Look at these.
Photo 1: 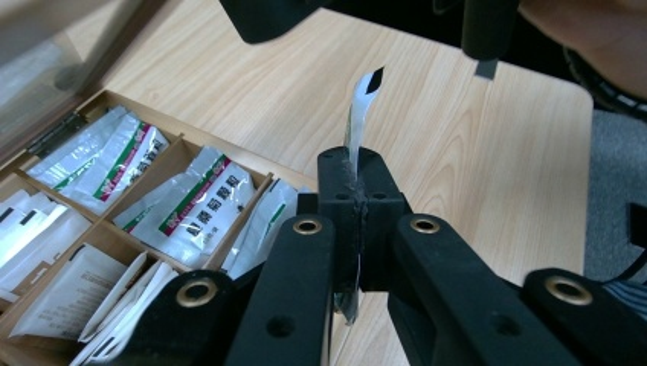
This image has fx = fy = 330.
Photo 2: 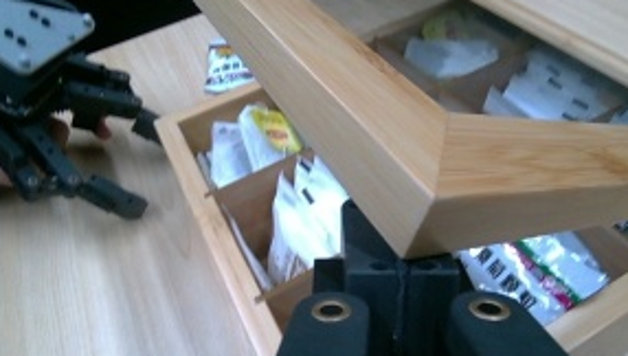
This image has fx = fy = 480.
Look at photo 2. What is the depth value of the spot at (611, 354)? approximately 8 in
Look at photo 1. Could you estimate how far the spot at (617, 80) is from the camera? approximately 7 in
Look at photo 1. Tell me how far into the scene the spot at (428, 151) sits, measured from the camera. approximately 12 in
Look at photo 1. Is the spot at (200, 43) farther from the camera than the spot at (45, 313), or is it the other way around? the spot at (200, 43)
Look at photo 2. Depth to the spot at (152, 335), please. approximately 11 in
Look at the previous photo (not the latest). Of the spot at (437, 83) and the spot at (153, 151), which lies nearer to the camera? the spot at (153, 151)
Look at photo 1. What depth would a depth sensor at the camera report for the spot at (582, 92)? approximately 14 in
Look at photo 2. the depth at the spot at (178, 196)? approximately 14 in
